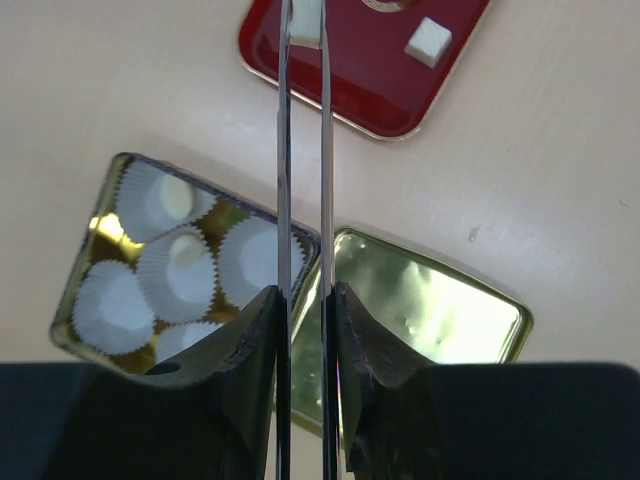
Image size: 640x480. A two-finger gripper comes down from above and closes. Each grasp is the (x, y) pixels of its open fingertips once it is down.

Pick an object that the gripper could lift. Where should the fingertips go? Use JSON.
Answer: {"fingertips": [[416, 74], [441, 16]]}

